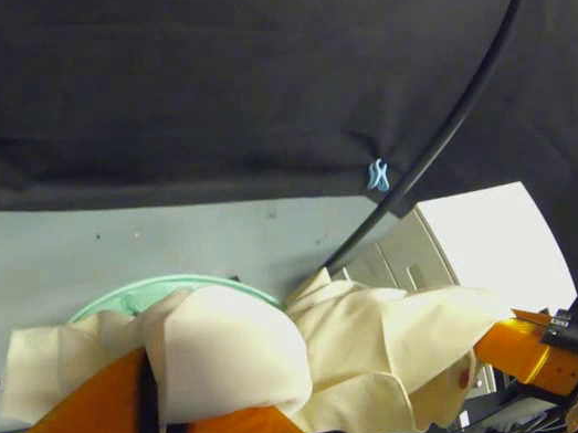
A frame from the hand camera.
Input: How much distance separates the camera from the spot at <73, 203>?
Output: 92.8 cm
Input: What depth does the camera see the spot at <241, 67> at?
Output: 75.0 cm
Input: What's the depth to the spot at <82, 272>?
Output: 86.6 cm
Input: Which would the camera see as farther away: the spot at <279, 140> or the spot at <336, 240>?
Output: the spot at <336, 240>
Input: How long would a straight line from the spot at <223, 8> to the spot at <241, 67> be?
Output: 18.2 cm
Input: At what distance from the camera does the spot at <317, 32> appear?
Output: 73.2 cm
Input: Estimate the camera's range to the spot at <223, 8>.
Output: 58.7 cm
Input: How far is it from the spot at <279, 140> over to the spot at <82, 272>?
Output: 73.3 cm
